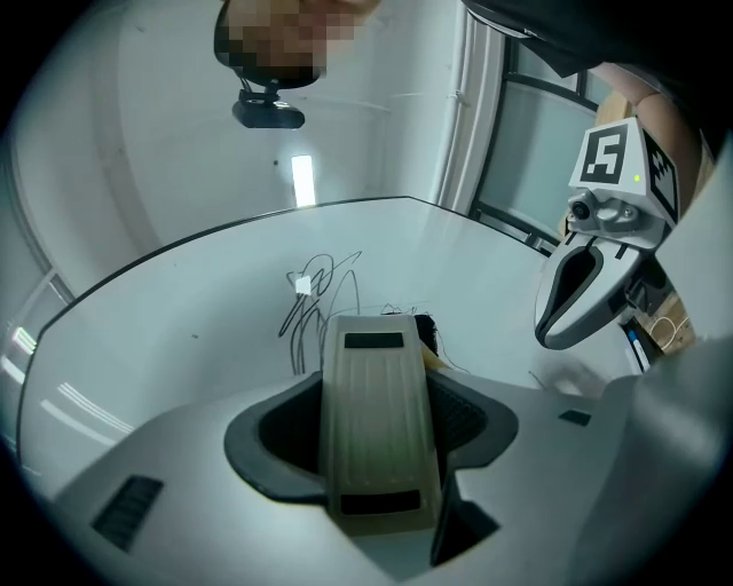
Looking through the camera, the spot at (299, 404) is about 6.2 cm away.
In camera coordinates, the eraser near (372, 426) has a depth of 6.5 cm.
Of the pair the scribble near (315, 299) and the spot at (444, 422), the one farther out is the scribble near (315, 299).
